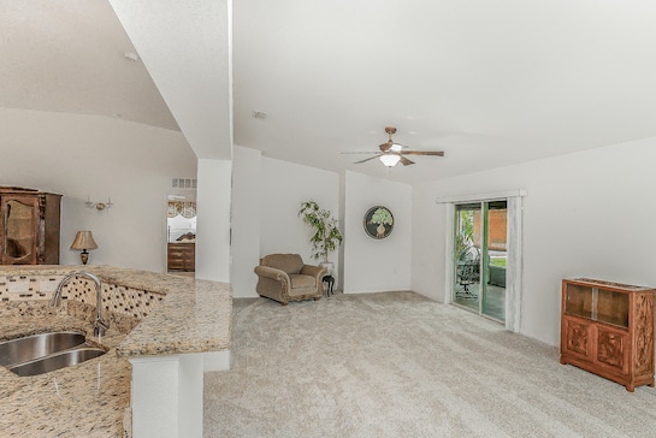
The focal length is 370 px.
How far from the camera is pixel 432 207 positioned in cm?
686

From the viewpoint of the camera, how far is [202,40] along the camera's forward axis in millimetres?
1471

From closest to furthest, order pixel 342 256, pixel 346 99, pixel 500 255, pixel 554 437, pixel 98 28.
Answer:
pixel 554 437 < pixel 98 28 < pixel 346 99 < pixel 500 255 < pixel 342 256

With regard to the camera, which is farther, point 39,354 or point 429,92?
point 429,92

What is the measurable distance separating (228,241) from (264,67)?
183cm

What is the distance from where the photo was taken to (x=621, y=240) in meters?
3.52

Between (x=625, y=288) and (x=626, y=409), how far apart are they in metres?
1.02

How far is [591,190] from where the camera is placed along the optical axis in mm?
3820

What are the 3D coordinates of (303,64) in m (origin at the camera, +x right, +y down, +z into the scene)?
(-0.19, -1.26, 2.98)

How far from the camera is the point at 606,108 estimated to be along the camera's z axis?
2.90m

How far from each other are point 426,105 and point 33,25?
3320 millimetres

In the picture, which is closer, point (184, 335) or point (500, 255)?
point (184, 335)

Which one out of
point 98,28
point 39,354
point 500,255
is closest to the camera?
point 39,354

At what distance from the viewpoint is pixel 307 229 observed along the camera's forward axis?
24.8 ft

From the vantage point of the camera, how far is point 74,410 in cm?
114

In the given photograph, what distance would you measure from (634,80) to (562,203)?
2025 mm

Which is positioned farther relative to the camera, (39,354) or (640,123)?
(640,123)

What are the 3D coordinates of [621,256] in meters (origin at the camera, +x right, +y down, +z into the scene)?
(2.94, 0.38, 3.53)

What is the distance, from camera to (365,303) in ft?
21.0

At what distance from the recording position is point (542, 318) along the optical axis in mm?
4402

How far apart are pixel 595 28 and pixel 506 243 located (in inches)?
140

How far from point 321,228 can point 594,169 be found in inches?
187

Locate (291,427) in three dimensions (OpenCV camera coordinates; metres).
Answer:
(-0.24, 1.45, 2.59)
